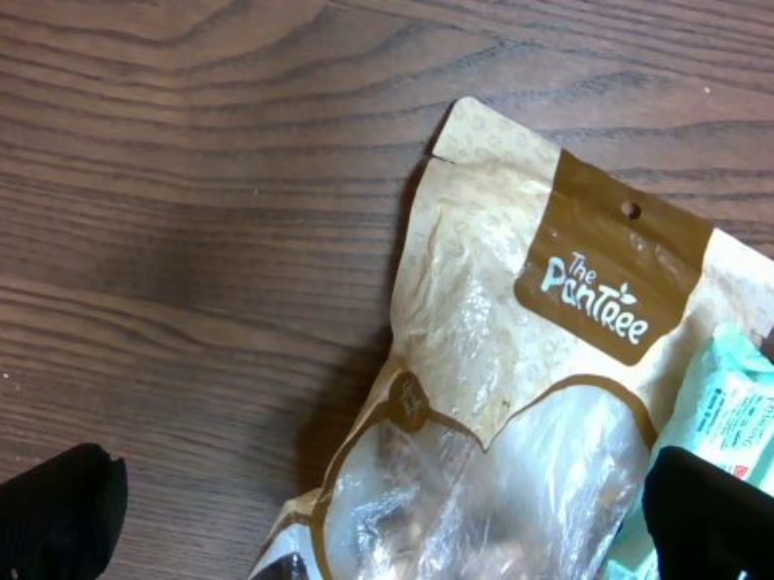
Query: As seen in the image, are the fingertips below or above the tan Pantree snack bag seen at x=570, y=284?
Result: Below.
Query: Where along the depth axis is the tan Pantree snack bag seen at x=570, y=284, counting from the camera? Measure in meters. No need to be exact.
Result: 0.18 metres.
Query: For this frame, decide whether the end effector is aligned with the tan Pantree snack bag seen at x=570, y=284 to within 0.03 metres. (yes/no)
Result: No.
